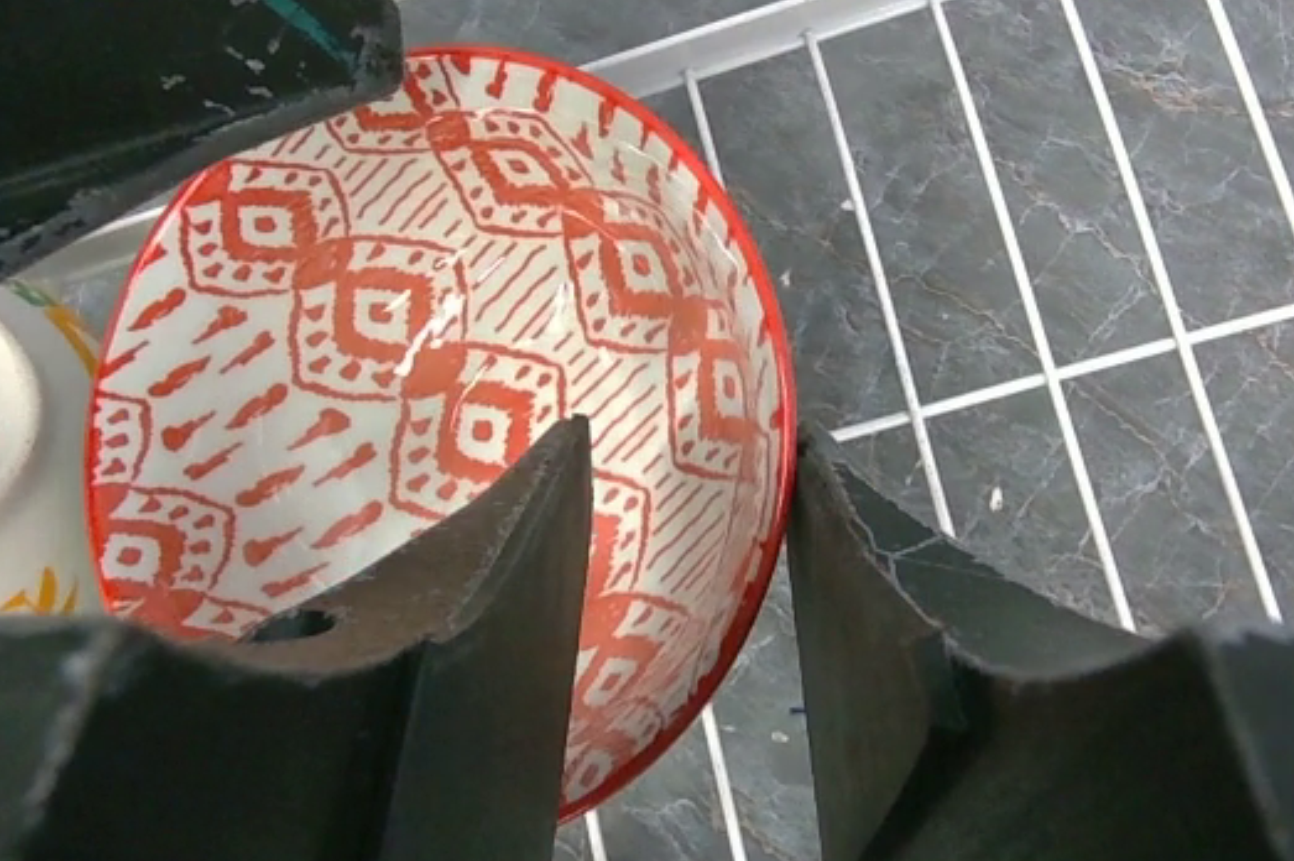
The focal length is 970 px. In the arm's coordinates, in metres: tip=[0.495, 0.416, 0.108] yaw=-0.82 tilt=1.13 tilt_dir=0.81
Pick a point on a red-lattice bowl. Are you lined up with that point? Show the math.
Red-lattice bowl: pixel (369, 303)
Where the gripper would land if lowered straight down: (699, 462)
Offset right in the image ≈ -0.061 m
Offset up in the image ≈ 0.030 m
Image right, in the arm's axes = (cos(yaw), sin(yaw)) = (cos(-0.82), sin(-0.82)) = (0.682, -0.731)
Image up, in the arm's axes = (-sin(yaw), cos(yaw)) = (0.731, 0.682)
Move = offset right × image right + offset up × image up = -0.061 × (0.682, -0.731) + 0.030 × (0.731, 0.682) = (-0.020, 0.065) m
Target = tip + move = (0.495, 0.416) + (-0.020, 0.065) = (0.475, 0.481) m
Length of the move = √((-0.020)² + 0.065²) = 0.068 m
Lined up (within 0.02 m)? 0.068 ≥ 0.02, so no
